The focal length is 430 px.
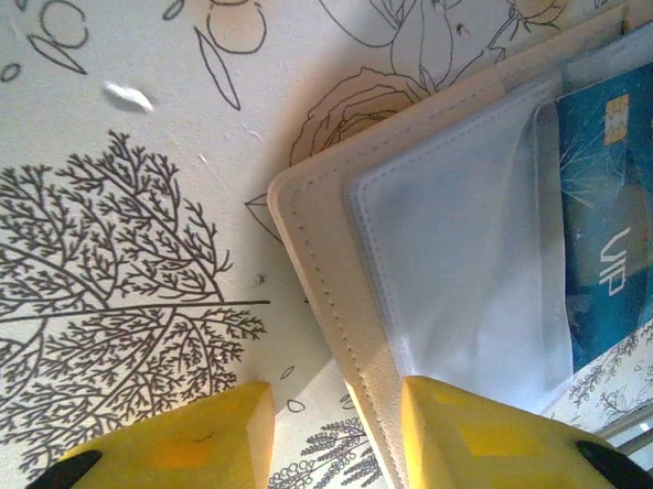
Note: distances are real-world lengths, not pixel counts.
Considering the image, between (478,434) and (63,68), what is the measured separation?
0.09 metres

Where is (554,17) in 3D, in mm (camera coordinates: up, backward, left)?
(53, -99, -53)

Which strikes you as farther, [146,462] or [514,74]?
[514,74]

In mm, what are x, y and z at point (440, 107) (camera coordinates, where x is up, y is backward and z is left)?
(28, -87, -23)

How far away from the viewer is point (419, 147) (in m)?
0.09

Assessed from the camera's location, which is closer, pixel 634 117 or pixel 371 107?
pixel 371 107

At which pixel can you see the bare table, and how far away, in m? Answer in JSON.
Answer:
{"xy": [138, 143], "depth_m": 0.068}

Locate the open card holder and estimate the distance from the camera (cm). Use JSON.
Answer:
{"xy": [327, 274], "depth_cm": 8.3}

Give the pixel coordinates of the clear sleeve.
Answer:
[458,264]

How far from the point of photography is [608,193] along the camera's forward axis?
0.11 metres

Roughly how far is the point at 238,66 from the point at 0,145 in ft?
0.12

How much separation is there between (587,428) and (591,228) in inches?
3.99

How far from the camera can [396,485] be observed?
0.379ft

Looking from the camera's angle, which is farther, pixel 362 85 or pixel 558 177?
pixel 558 177

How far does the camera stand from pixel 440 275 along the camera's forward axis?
0.10 metres

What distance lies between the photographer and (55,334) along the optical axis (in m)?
0.07

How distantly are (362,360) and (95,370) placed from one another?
52 mm

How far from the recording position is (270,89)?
7.5cm

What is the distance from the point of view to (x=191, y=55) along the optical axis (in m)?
0.07

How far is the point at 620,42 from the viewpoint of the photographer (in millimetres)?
106
